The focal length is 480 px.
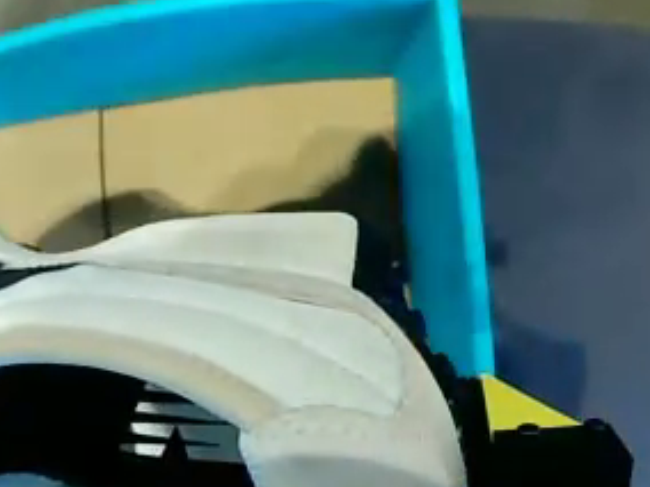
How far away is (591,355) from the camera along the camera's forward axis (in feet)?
1.087

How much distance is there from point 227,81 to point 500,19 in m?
0.206

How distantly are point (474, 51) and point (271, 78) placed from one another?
14.9cm

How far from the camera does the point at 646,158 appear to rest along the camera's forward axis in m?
0.321

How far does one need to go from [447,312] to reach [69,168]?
0.278 metres

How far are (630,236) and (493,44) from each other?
188mm

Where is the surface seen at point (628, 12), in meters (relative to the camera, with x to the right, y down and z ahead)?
(0.829, -0.657, 1.046)

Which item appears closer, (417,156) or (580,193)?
(417,156)

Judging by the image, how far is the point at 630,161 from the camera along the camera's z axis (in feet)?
1.055

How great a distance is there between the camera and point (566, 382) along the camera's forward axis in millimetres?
334

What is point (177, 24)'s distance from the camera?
0.630ft

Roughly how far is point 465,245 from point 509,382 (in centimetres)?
20.1

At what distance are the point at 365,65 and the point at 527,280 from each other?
0.629 ft

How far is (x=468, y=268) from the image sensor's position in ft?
0.611

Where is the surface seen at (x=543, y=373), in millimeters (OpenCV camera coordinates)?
(163, 104, 334)

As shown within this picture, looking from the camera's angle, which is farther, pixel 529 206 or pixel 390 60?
pixel 529 206

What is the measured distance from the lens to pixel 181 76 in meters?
0.270

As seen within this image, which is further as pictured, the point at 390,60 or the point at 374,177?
the point at 374,177

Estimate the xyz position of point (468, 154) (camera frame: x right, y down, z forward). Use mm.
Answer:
(56, -35, 182)

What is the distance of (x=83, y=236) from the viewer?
0.321 metres

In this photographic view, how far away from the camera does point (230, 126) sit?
31.4 centimetres
